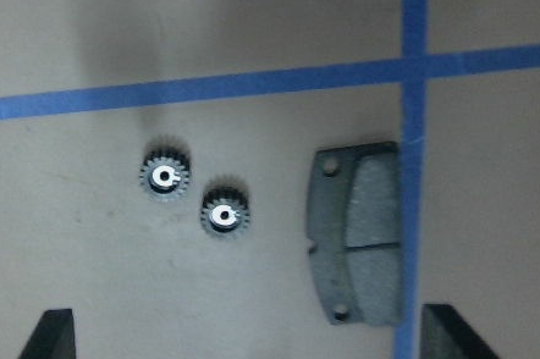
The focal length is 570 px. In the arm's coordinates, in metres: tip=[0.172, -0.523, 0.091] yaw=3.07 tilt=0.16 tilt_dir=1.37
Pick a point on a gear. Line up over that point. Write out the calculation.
Gear: at (165, 175)
Where the gripper would land: (233, 192)
Error right in the image ~ -0.030 m
Error up in the image ~ 0.009 m
Image right, in the arm's axes = (cos(yaw), sin(yaw)) = (cos(3.07), sin(3.07)) = (-0.997, 0.072)
Image up, in the arm's axes = (-sin(yaw), cos(yaw)) = (-0.072, -0.997)
Move = error right * image right + error up * image up = -0.030 * (-0.997, 0.072) + 0.009 * (-0.072, -0.997) = (0.029, -0.011) m
New position = tip + move = (0.172, -0.523) + (0.029, -0.011) = (0.201, -0.534) m
Length of the move = sqrt(0.029**2 + (-0.011)**2) = 0.031 m
Lined up already (within 0.02 m)? 0.031 >= 0.02, so no
